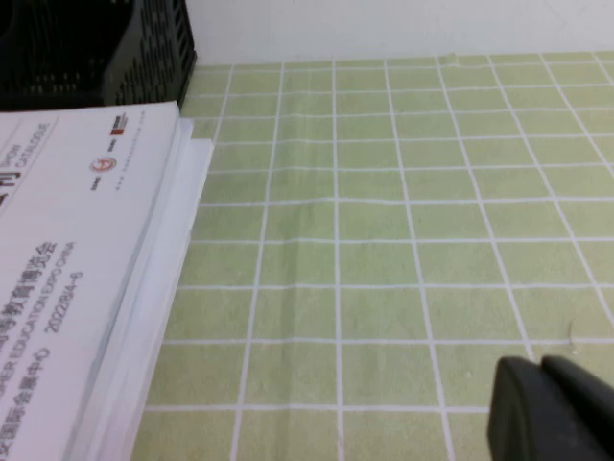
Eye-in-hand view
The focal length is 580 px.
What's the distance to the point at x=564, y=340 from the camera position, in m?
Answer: Its depth is about 0.288 m.
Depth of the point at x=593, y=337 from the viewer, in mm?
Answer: Looks like 289 mm.
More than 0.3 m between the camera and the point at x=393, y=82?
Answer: yes
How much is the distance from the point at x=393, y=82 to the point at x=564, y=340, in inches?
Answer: approx 10.3 in
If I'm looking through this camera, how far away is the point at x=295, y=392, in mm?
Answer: The camera is 271 mm from the point at x=295, y=392.
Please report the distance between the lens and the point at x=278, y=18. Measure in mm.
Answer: I'd say 487 mm.
